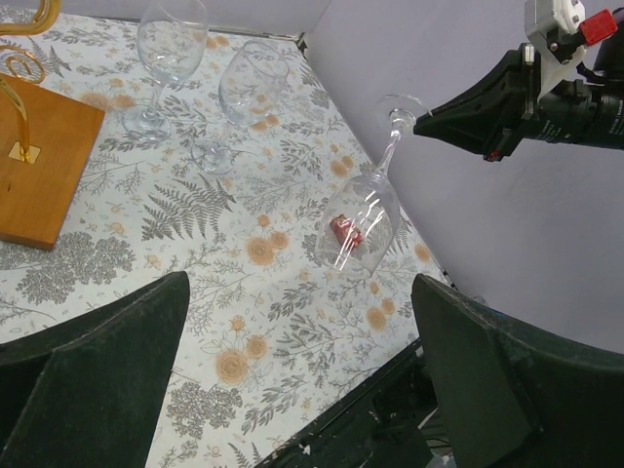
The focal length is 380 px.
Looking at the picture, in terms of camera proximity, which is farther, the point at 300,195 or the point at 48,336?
the point at 300,195

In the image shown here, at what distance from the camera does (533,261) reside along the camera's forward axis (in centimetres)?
69.8

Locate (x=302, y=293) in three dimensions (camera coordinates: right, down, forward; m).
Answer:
(-0.002, 0.084, 0.568)

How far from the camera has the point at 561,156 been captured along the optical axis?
2.016 feet

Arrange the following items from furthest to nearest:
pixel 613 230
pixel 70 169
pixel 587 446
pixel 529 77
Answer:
pixel 613 230
pixel 70 169
pixel 529 77
pixel 587 446

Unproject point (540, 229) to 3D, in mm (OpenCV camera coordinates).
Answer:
(418, -14, 671)

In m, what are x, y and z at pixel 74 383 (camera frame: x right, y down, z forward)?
(-0.046, 0.029, 0.076)

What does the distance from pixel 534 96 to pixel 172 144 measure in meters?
0.468

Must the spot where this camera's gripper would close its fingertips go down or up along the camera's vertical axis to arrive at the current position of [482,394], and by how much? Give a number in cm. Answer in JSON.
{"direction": "down", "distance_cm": 2.0}

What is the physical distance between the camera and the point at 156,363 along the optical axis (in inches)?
4.64

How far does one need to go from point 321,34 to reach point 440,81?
14.15 inches

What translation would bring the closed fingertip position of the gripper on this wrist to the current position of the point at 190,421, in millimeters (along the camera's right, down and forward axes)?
(-121, 181, 260)

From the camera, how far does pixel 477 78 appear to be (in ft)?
2.208

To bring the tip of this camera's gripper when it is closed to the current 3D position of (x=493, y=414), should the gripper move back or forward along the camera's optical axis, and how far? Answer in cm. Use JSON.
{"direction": "back", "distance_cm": 6.3}

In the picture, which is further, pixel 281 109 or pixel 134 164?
pixel 281 109

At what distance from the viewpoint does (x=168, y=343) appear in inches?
5.02

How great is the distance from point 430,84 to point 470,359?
75.1cm

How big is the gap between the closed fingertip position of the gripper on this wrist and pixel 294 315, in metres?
0.404

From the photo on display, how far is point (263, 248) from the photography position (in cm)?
57.0

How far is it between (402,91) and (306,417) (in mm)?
645

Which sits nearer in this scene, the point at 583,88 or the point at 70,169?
the point at 583,88

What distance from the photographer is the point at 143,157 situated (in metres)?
0.537

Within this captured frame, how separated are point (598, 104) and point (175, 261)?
0.482m

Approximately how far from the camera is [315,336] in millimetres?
544

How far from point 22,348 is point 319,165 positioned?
0.681 metres

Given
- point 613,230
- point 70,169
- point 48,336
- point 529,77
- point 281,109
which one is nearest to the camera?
point 48,336

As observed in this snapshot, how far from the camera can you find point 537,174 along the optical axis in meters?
0.645
